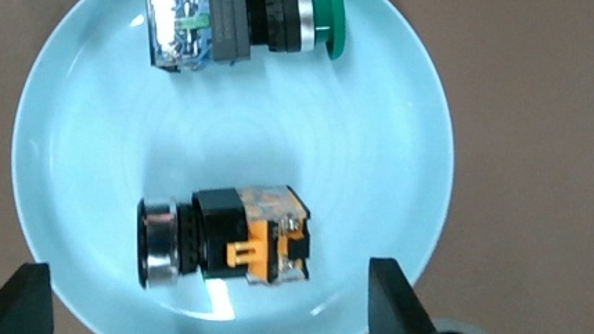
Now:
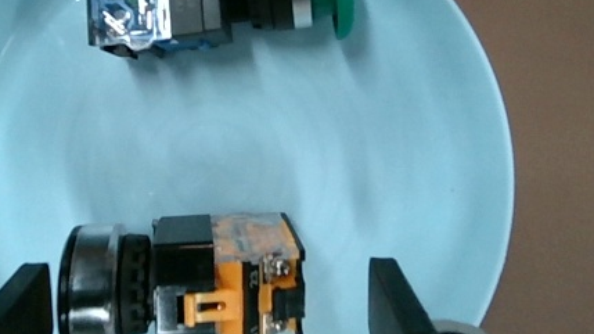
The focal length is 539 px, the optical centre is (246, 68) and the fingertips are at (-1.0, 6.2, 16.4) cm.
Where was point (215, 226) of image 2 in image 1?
[241, 196]
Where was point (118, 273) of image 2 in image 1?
[179, 231]
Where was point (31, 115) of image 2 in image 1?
[93, 113]
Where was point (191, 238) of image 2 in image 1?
[226, 206]
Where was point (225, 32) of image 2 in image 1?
[248, 54]
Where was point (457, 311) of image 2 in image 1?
[410, 254]
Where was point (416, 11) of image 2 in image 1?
[387, 37]
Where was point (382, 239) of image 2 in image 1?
[359, 202]
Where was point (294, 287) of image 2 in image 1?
[302, 238]
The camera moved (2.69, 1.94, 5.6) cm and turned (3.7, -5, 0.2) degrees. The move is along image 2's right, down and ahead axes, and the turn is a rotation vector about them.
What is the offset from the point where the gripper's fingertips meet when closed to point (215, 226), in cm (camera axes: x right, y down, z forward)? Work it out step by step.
Same point in image 1: (241, 196)
Lens distortion: small
Without the rotation = (241, 196) rotated by (-3.7, 5, -0.2) degrees = (289, 234)
Shift in x = 289 - 215 = 74 px
Pixels from centre = 289 - 246 = 43 px
Depth = (focal length × move right - pixels from centre × move ahead) / shift = (539 × 2.69 - 43 × 5.6) / 74 = (1449.91 - 240.8) / 74 = 1209.11 / 74 = 16.3 cm
Right of the camera = (x - centre x) × depth / focal length = (215 - 246) × 16.3 / 539 = -0.9 cm
Down from the camera = (y - centre y) × depth / focal length = (226 - 68) × 16.3 / 539 = 4.8 cm
Offset = (right, down, depth) - fingertips = (-0.9, 4.8, 16.3) - (-1.0, 6.2, 16.4) = (0.1, -1.4, -0.1) cm
Would the fingertips close on that exact spot? maybe
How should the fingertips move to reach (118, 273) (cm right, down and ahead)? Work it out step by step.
Same point in image 1: (179, 231)
Lens distortion: small
Without the rotation = (179, 231) rotated by (-3.7, 5, -0.2) degrees = (226, 269)
Shift in x = 226 - 118 = 108 px
Pixels from centre = 226 - 246 = -20 px
Depth = (focal length × move right - pixels from centre × move ahead) / shift = (539 × 2.69 - (-20) × 5.6) / 108 = (1449.91 - (-112)) / 108 = 1561.91 / 108 = 14.5 cm
Right of the camera = (x - centre x) × depth / focal length = (118 - 246) × 14.5 / 539 = -3.4 cm
Down from the camera = (y - centre y) × depth / focal length = (273 - 68) × 14.5 / 539 = 5.5 cm
Offset = (right, down, depth) - fingertips = (-3.4, 5.5, 14.5) - (-1.0, 6.2, 16.4) = (-2.4, -0.7, -1.9) cm
Would the fingertips close on that exact spot? maybe
